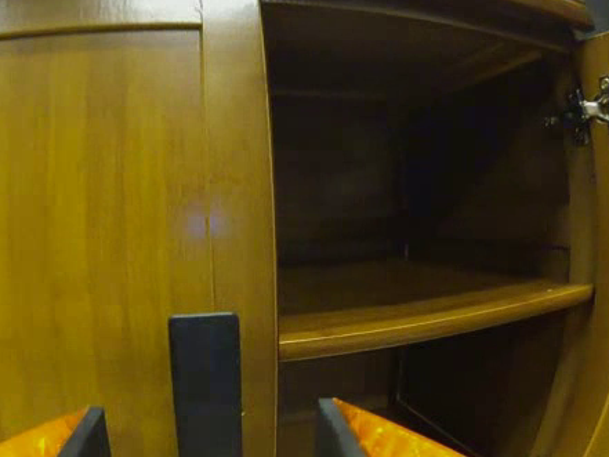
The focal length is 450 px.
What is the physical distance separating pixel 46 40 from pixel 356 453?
0.793 feet

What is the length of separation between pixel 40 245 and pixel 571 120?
0.421 m

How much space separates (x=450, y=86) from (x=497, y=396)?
1.308ft

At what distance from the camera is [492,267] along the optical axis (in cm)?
45.6

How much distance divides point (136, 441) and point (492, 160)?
44.2cm

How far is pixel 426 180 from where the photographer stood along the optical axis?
0.568 metres

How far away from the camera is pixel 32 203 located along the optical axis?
0.180 metres

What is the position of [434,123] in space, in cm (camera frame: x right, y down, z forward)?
(17.2, -14.9, 54.1)

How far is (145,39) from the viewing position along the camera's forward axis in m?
0.195

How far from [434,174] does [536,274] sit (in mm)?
211

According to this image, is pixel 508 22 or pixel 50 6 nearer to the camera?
pixel 50 6

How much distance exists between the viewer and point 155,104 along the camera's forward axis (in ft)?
0.650

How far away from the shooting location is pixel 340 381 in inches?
23.41

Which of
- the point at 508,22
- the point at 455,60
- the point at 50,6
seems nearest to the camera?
the point at 50,6

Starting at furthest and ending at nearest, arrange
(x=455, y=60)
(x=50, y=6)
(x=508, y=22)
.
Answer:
(x=455, y=60) > (x=508, y=22) > (x=50, y=6)

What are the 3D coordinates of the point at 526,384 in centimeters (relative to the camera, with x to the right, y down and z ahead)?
(24.4, 18.4, 40.2)

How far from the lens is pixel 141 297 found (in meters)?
0.199

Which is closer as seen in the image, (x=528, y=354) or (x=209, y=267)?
(x=209, y=267)

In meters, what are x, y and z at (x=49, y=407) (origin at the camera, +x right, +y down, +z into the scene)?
(-0.127, 0.111, 0.186)

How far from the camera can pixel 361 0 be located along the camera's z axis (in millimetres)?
248

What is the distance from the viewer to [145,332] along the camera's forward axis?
0.655 feet

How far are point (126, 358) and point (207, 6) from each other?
0.212m
